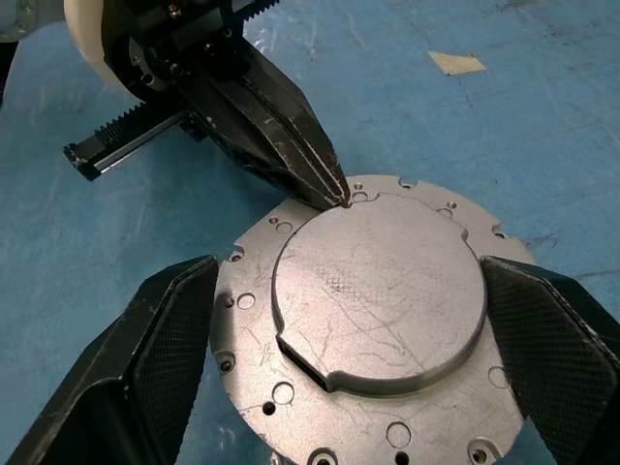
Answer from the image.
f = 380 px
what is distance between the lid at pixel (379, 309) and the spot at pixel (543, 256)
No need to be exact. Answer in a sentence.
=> That's roughly 10 centimeters.
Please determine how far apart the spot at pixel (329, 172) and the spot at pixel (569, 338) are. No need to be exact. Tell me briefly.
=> Estimated: 7 centimeters.
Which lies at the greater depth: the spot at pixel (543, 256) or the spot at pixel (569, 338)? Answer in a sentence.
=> That's the spot at pixel (543, 256).
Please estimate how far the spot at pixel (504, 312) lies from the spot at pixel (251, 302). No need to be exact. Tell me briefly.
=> roughly 6 centimeters
